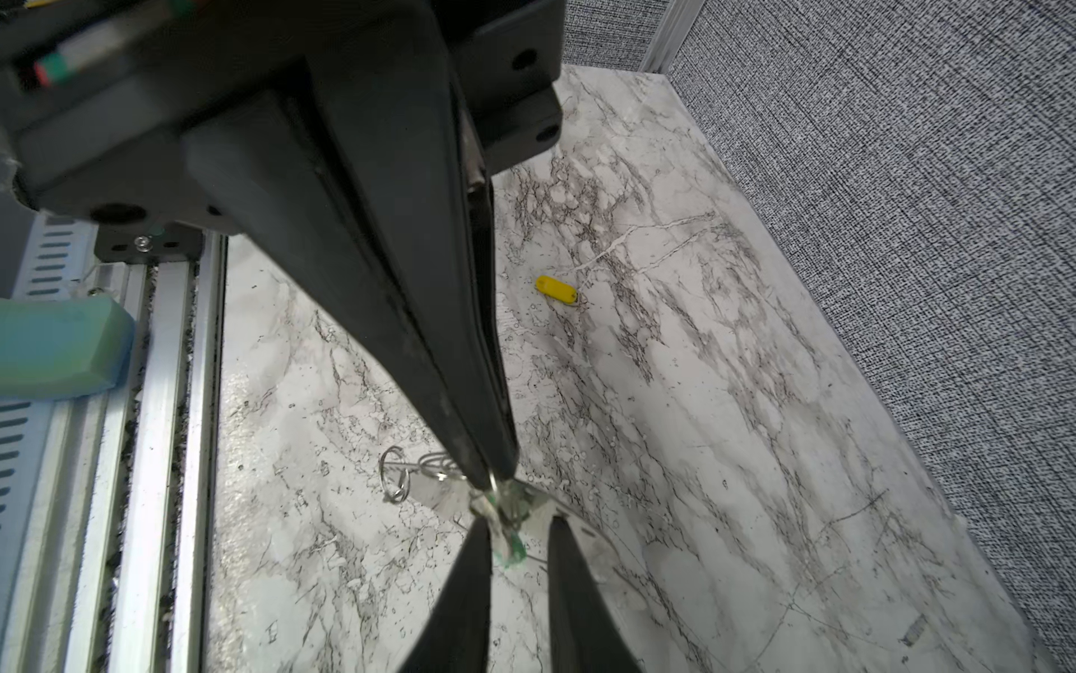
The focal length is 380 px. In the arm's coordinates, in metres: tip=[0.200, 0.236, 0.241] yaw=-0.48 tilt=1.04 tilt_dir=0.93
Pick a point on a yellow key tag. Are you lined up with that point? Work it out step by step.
Yellow key tag: at (557, 289)
Spot straight below the gripper: (435, 558)
Gap right in the picture ≈ 0.106 m
Gap up in the picture ≈ 0.243 m
Picture right, in the arm's axes = (cos(yaw), sin(yaw)) = (cos(-0.48), sin(-0.48)) = (0.887, -0.462)
Picture up, in the arm's axes = (-sin(yaw), cos(yaw)) = (0.462, 0.887)
Move = gap right · picture right + gap up · picture up = 0.106 · (0.887, -0.462) + 0.243 · (0.462, 0.887) = (0.206, 0.167) m
New position = tip + move = (0.200, 0.236) + (0.206, 0.167) = (0.406, 0.403) m
Distance to move = √(0.206² + 0.167²) = 0.265 m
Lined up (within 0.02 m)? 0.265 ≥ 0.02, so no
